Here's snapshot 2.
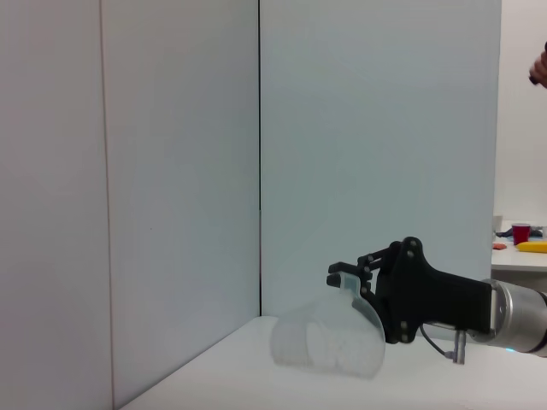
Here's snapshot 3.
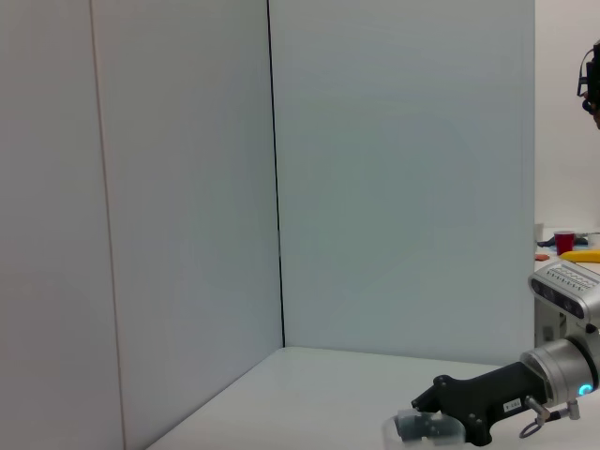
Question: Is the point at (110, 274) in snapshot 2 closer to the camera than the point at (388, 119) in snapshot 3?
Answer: yes

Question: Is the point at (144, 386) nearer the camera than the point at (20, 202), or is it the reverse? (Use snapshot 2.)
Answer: point at (20, 202)

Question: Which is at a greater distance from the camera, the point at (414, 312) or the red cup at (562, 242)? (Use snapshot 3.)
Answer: red cup at (562, 242)

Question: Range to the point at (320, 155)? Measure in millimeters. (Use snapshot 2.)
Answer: 899

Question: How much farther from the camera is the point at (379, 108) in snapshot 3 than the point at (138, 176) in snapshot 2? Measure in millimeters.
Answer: 229

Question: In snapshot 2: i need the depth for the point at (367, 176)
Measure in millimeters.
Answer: 873

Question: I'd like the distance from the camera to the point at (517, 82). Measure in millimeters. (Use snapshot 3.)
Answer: 787

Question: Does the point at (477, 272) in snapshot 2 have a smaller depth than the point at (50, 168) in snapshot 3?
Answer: no

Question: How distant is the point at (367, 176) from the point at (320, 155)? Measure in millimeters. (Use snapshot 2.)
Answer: 90

